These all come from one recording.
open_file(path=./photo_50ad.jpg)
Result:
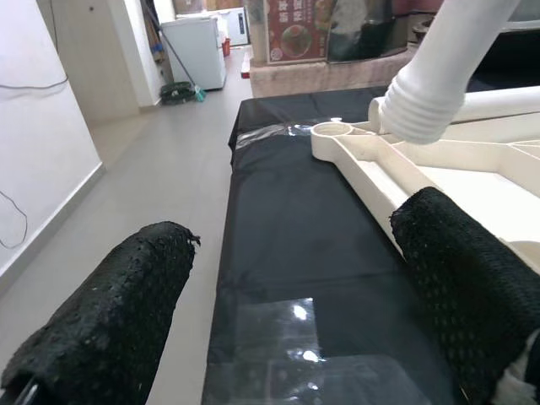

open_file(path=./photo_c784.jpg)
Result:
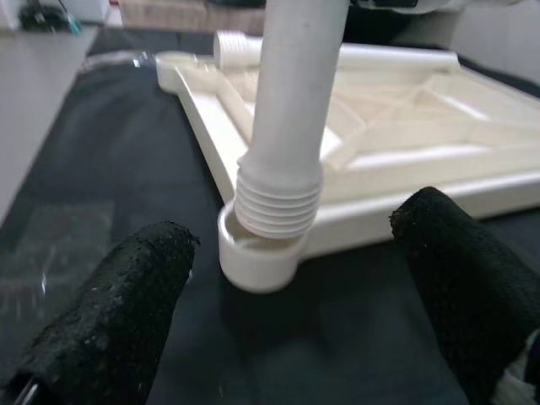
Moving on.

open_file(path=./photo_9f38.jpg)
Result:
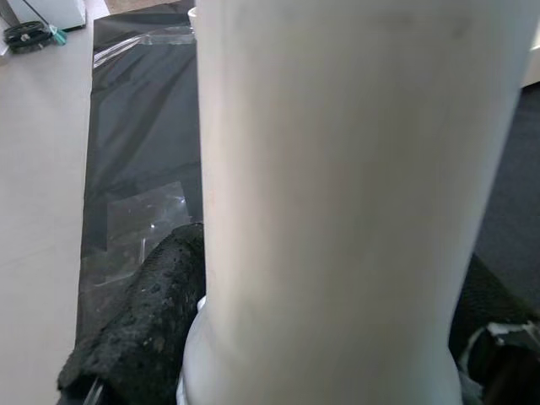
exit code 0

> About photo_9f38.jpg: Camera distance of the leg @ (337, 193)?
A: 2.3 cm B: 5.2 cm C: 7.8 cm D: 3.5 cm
B: 5.2 cm
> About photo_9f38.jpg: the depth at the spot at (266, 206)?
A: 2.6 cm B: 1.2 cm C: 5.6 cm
C: 5.6 cm
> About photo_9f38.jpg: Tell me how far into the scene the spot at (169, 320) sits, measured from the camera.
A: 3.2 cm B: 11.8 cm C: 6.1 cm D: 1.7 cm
C: 6.1 cm
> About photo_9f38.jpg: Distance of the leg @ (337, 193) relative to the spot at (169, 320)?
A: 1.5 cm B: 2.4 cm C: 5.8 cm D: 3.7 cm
D: 3.7 cm
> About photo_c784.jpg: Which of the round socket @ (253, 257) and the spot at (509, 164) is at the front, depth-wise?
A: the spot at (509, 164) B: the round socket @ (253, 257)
B: the round socket @ (253, 257)
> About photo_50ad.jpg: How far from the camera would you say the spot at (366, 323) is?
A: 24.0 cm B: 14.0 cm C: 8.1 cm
A: 24.0 cm
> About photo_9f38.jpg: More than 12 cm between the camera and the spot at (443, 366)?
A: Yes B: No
B: No
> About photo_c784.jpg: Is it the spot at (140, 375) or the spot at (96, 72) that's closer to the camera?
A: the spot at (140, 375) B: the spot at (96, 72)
A: the spot at (140, 375)
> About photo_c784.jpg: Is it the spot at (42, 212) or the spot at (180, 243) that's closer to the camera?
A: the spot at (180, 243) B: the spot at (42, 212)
A: the spot at (180, 243)
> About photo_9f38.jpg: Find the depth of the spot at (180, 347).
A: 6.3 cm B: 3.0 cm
A: 6.3 cm
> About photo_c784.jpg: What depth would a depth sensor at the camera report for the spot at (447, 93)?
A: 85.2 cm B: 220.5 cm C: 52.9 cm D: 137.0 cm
C: 52.9 cm
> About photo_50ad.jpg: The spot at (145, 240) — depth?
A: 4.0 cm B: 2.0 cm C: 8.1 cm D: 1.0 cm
C: 8.1 cm
